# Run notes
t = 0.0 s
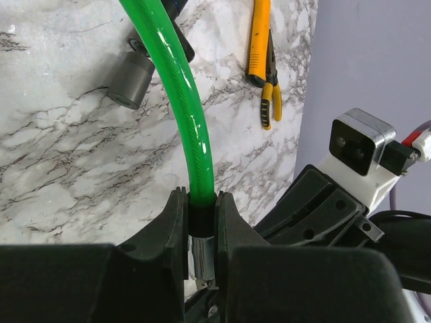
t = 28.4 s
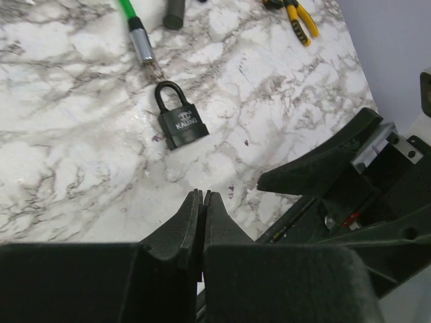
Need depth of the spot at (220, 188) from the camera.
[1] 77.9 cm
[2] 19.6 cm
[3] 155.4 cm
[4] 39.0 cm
[4]
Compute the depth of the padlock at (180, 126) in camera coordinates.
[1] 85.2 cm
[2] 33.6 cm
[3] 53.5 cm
[2]
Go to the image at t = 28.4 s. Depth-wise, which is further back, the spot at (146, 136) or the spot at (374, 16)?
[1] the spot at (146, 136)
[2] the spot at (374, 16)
[2]
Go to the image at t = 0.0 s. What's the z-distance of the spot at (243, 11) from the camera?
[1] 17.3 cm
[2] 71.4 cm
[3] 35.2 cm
[3]
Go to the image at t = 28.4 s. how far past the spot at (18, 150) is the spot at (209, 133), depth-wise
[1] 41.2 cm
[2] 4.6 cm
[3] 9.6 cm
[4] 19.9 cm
[3]
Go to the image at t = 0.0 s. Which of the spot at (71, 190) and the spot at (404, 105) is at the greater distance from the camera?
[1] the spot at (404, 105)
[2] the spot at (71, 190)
[1]
